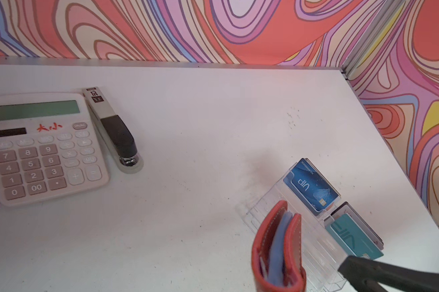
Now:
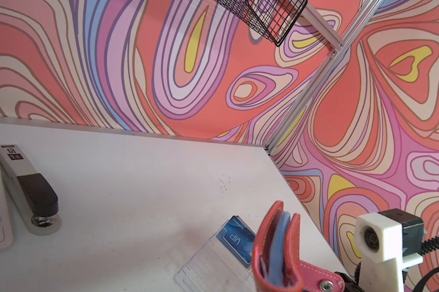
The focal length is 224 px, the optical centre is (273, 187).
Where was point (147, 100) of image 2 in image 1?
[207, 23]
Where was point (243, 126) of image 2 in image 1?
[315, 43]
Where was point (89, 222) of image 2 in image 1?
[165, 161]
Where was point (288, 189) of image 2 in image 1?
[368, 122]
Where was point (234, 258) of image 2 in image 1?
[302, 205]
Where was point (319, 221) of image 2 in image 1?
[405, 162]
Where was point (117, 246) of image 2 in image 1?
[191, 185]
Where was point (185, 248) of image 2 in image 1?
[253, 190]
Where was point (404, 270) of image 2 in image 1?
moved
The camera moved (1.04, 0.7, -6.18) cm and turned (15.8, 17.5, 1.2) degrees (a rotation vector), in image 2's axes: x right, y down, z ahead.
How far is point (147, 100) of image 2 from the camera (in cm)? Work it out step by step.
Same point in image 1: (207, 23)
Lens distortion: small, but non-square pixels can throw off triangulation
Depth by eye ≈ 57.1 cm
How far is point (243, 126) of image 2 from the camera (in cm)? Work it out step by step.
Same point in image 1: (315, 43)
Lens distortion: small, but non-square pixels can throw off triangulation
Depth by eye ≈ 83.4 cm
